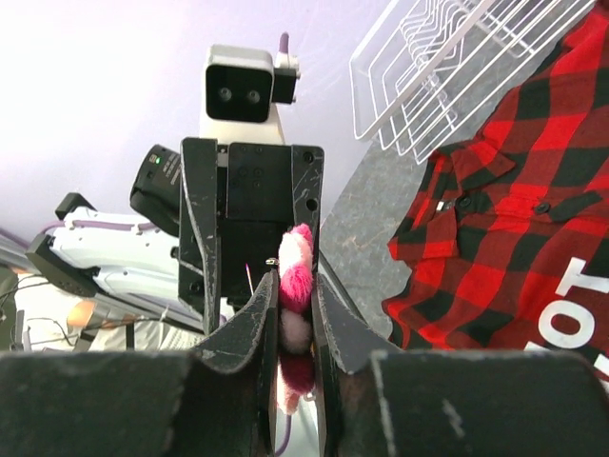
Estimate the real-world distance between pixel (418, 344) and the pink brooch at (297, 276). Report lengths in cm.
29.9cm
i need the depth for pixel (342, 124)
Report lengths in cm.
74.5cm
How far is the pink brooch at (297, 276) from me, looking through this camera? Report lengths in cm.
12.5cm
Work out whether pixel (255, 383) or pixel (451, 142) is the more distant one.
Pixel (451, 142)
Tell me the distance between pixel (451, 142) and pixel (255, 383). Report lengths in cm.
49.7cm
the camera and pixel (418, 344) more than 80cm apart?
No
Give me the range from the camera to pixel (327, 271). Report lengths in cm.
62.6cm
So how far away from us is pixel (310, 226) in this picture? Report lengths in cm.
21.7cm
